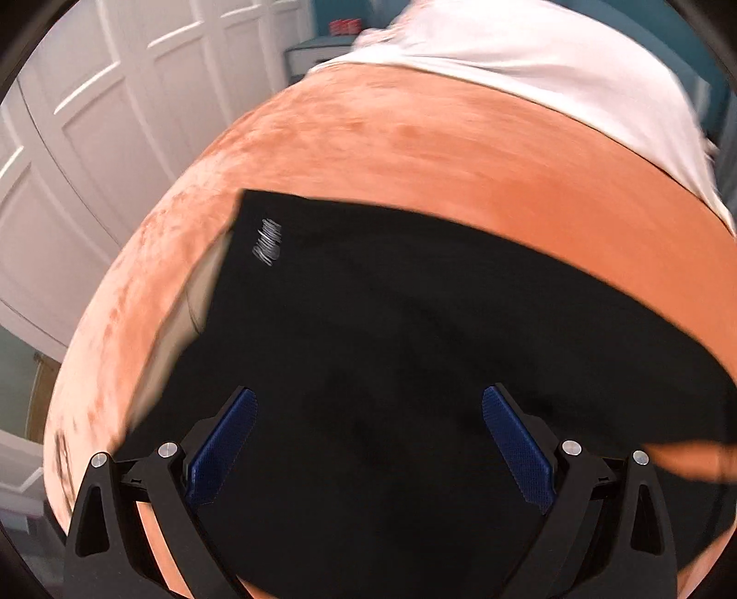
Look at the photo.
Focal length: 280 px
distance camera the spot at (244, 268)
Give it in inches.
9.7 in.
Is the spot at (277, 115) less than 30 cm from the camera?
No.
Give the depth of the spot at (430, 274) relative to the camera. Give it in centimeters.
23.2 cm.
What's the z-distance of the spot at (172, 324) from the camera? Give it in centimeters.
22.6 cm.
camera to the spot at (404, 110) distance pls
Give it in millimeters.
423 mm.
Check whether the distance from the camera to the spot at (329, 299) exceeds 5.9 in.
Yes.
